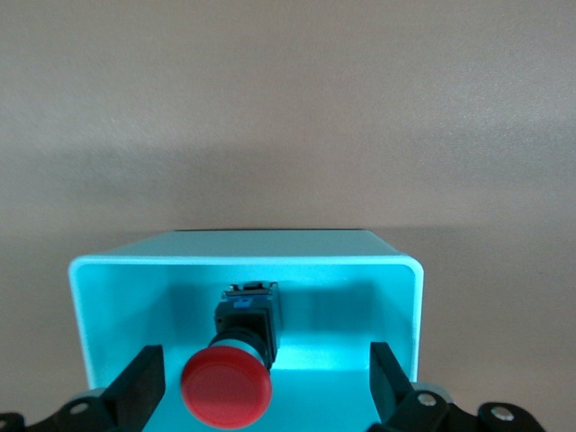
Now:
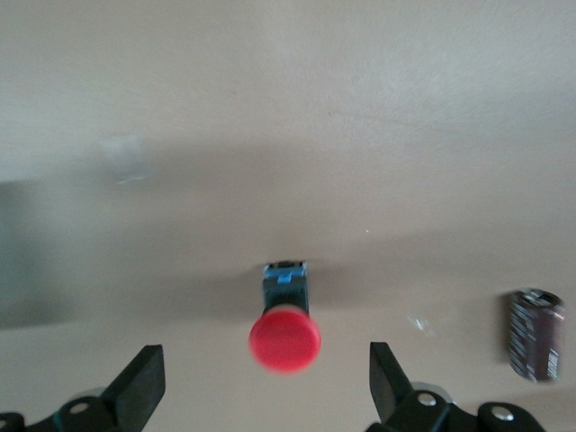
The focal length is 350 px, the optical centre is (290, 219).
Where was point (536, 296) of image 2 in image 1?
out of view
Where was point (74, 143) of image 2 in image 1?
[547, 188]
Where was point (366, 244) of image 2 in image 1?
out of view
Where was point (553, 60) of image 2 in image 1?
out of view
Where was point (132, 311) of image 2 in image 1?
[536, 391]
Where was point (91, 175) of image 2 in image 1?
[553, 226]
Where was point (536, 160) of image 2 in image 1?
out of view
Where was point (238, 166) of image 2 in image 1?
out of view
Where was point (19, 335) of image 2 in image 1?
hidden
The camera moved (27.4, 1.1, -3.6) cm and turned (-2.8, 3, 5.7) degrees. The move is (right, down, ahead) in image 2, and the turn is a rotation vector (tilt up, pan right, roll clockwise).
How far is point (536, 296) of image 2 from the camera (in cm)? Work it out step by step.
Match in image 1: out of view, so can't triangulate
Depth by eye ≈ 25.5 cm
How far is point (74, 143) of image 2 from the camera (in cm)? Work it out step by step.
Match in image 1: (547, 188)
Lens distortion: small
With the camera's turn undone = (547, 188) rotated by (2.8, -3, -5.7) degrees = (517, 148)
Disparity in x = 517 − 74 = 443 px
Pixels from centre = 517 − 290 = 227 px
Depth = (focal length × move right − pixels from centre × move ahead) ÷ disparity = (350 × 27.4 − 227 × (-3.6)) ÷ 443 = (9590 − (-817.2)) ÷ 443 = 10407.2 ÷ 443 = 23.5 cm
